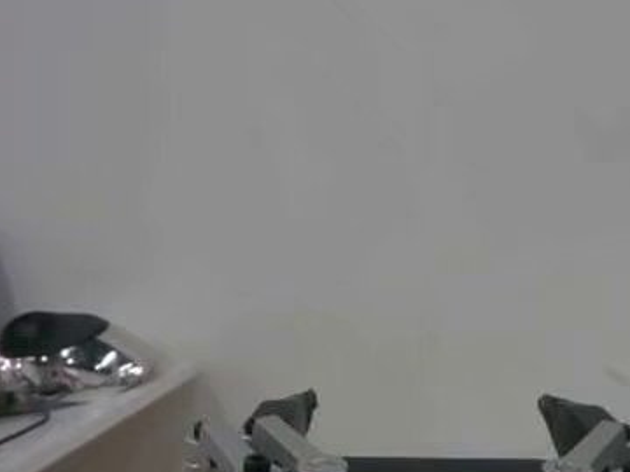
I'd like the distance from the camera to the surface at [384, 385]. As far as I can tell, the surface at [384, 385] is 25.9 inches from the camera.
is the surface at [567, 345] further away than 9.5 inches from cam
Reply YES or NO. YES.
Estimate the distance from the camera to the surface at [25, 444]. Looking through the camera, the surface at [25, 444] is about 20.6 inches away.
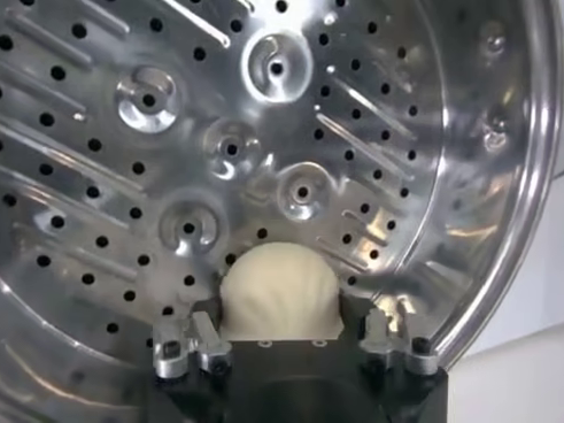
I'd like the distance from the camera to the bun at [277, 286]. As far as I can tell, the bun at [277, 286] is 8.3 inches from the camera.
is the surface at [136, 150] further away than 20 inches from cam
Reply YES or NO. NO.
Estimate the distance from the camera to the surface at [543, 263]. Looking through the camera, the surface at [543, 263] is about 20.1 inches away.
